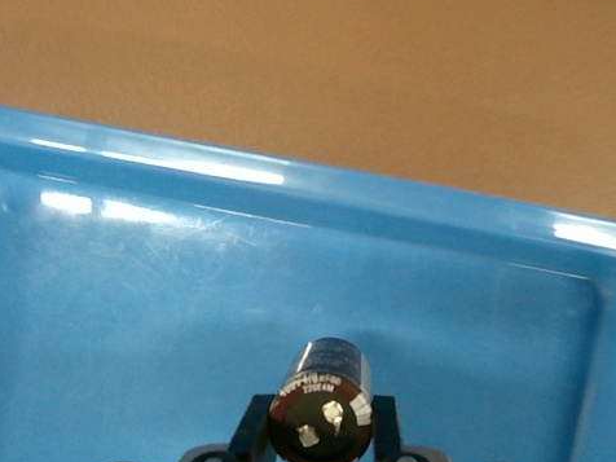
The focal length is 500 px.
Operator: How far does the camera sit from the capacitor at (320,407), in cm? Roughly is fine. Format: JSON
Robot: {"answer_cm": 14}
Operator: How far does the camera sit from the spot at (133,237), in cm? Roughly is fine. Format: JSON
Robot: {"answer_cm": 23}
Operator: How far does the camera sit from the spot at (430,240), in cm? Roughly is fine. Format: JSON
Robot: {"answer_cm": 21}
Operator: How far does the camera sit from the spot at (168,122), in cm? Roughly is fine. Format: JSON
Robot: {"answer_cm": 23}
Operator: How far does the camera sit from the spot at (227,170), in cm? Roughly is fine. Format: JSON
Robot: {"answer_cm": 19}
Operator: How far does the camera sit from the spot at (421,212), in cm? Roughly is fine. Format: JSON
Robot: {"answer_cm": 19}
